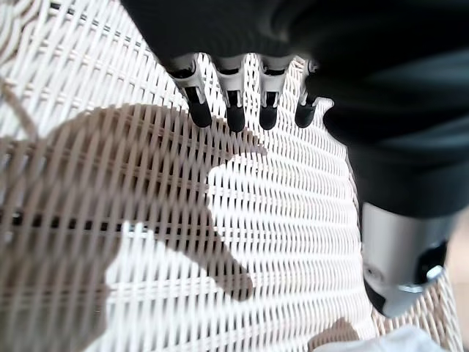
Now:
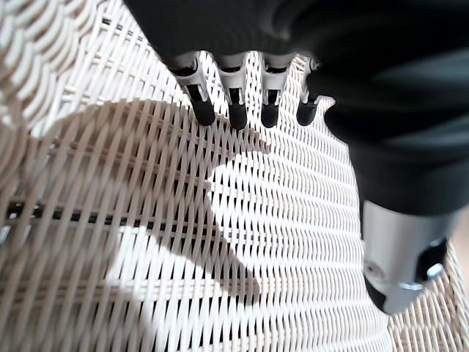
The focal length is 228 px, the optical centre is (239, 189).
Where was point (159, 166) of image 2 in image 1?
[151, 172]
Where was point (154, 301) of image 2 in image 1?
[152, 300]
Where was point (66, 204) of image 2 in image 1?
[62, 213]
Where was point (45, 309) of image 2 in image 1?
[49, 313]
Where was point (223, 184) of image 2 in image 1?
[216, 185]
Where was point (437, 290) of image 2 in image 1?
hidden
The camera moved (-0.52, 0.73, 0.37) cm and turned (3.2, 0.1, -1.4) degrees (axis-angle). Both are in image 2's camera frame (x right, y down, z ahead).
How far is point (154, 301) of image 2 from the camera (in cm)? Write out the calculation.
Same point in image 1: (152, 300)
Lens distortion: small
Without the rotation = (152, 300) rotated by (-3.2, -0.1, 1.4) degrees = (146, 314)
Parallax in y = 314 - 301 = 13 px
Pixels from centre = 314 - 189 = 125 px
Depth = (focal length * move down - pixels from centre * move ahead) / parallax = (228 * 0.73 - 125 * 0.37) / 13 = (166.44 - 46.25) / 13 = 120.19 / 13 = 9.2 cm
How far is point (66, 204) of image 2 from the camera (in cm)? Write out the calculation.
Same point in image 1: (62, 213)
Lens distortion: small
Without the rotation = (62, 213) rotated by (-3.2, -0.1, 1.4) degrees = (59, 222)
Parallax in y = 222 - 204 = 18 px
Pixels from centre = 222 - 189 = 33 px
Depth = (focal length * move down - pixels from centre * move ahead) / parallax = (228 * 0.73 - 33 * 0.37) / 18 = (166.44 - 12.21) / 18 = 154.23 / 18 = 8.6 cm
